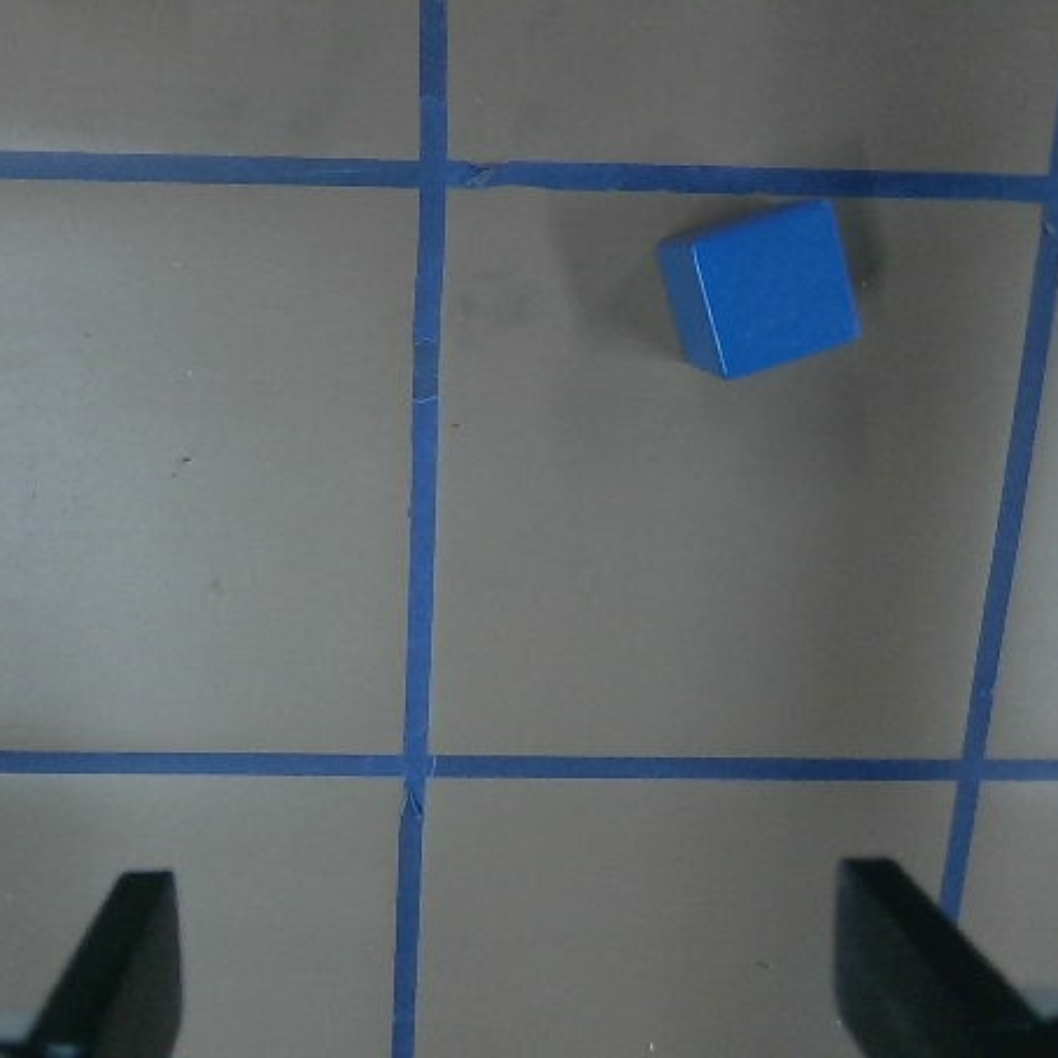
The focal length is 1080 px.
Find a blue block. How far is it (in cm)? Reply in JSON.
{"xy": [758, 287], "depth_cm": 36.5}
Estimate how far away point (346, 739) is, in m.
0.454
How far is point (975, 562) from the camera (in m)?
0.443
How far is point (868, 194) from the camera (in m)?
0.408
